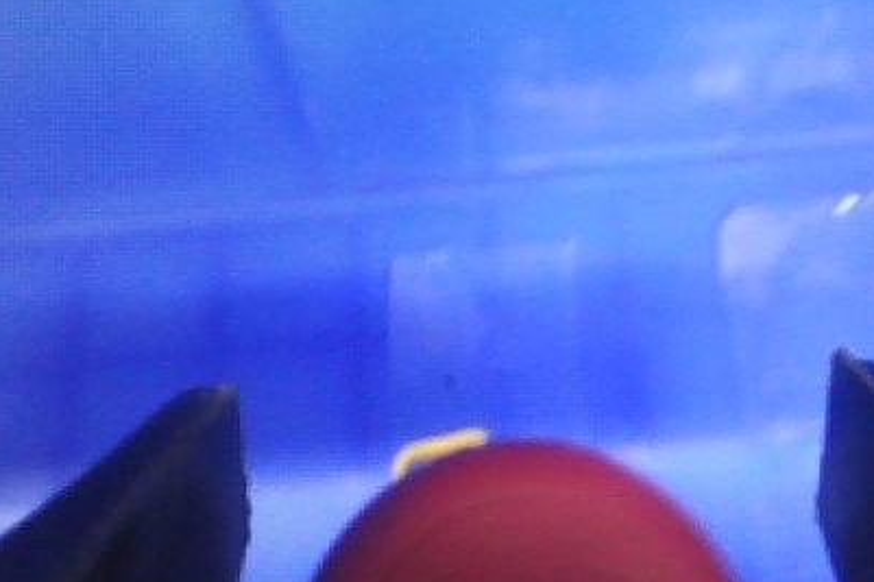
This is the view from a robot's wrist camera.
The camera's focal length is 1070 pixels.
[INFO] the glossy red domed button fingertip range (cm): 2.6
